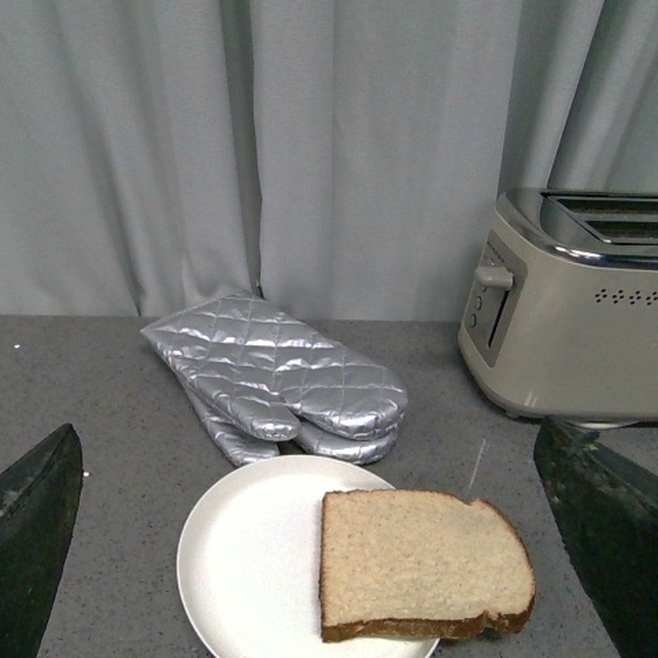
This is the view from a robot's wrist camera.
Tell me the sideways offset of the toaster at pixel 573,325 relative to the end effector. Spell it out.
Ten inches right

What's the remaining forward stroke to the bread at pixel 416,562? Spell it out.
Seven inches

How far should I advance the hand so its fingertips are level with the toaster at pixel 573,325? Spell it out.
Thirteen inches

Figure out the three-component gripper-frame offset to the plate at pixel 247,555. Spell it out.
Zero inches left, eleven inches down, seven inches forward

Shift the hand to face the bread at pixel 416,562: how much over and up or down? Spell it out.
Four inches right, ten inches down

